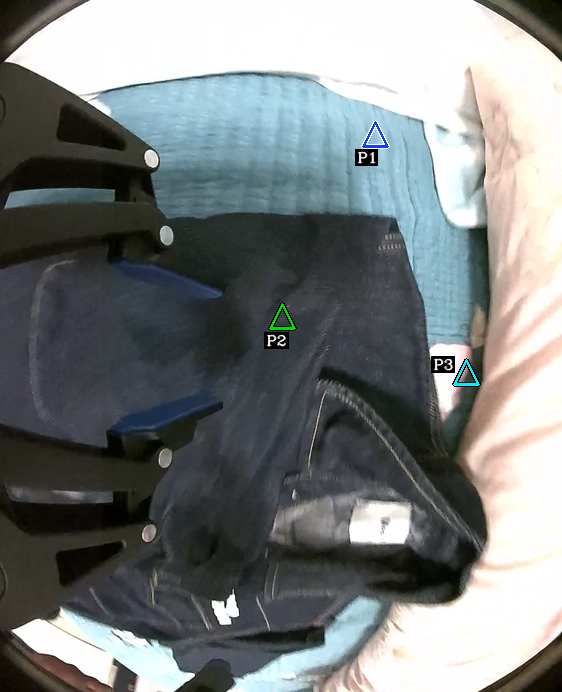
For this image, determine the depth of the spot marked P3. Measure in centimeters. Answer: 18.7 cm
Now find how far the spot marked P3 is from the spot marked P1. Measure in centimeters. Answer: 21.8 cm
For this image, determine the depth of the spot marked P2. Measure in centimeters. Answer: 16.0 cm
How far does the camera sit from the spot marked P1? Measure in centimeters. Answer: 16.0 cm
